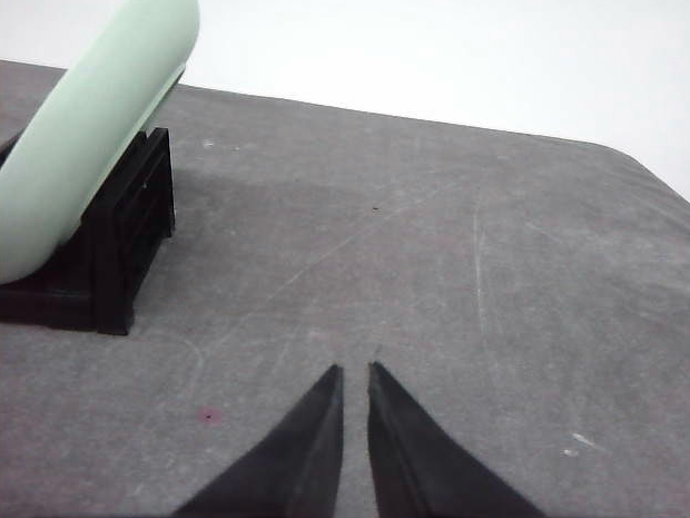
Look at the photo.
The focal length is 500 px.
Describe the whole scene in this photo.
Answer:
A grey cloth-like surface fills most of the view, with a plain white background behind it. On the left, a pale green plate rests at a tilt in a black rack. Two dark gripper fingers reach in from the bottom edge.
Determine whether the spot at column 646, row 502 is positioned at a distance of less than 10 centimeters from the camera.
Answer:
No.
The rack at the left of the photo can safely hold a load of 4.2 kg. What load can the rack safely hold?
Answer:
The rack can safely hold 4.2 kg.
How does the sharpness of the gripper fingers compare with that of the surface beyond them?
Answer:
The gripper fingers look blurry, while the surface beyond them is sharper.
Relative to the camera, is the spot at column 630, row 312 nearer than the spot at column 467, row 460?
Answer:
No.
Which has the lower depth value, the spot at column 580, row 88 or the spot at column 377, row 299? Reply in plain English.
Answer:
the spot at column 377, row 299
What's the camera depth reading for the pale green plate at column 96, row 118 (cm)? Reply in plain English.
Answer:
The pale green plate at column 96, row 118 sits about 20.5 centimeters away.
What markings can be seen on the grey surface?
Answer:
It has faint pale lines and scuffs, along with a few small spots, including a reddish one.
